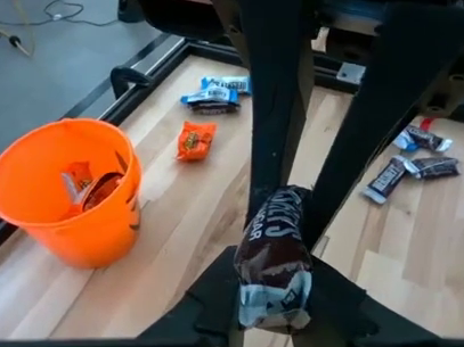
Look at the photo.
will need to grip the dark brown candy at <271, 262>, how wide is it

Just about 18 millimetres.

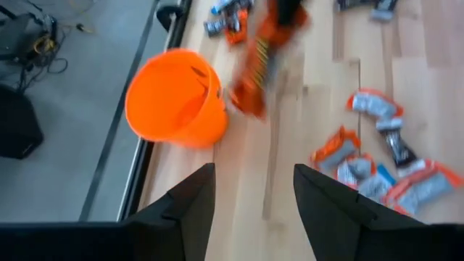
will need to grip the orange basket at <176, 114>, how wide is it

Just about 151 millimetres.

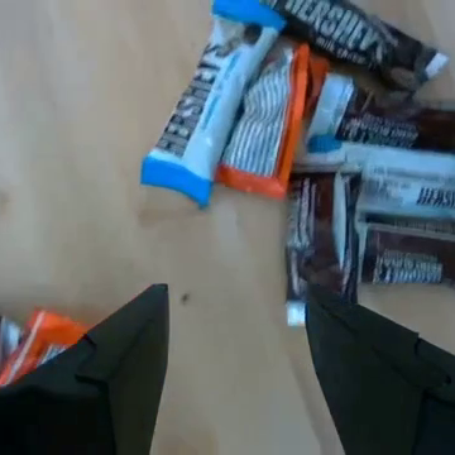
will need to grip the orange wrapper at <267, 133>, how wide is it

Just about 26 millimetres.

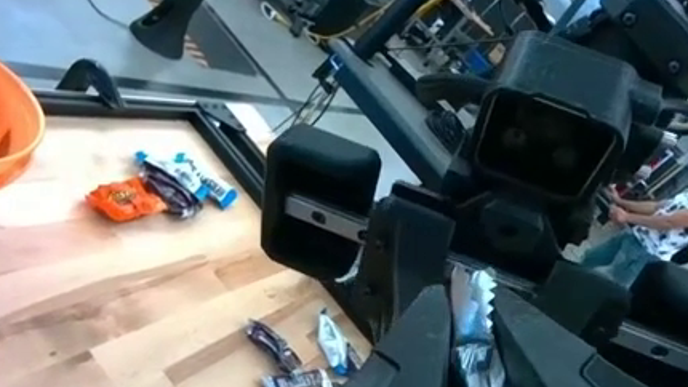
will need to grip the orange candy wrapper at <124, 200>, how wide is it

Just about 63 millimetres.

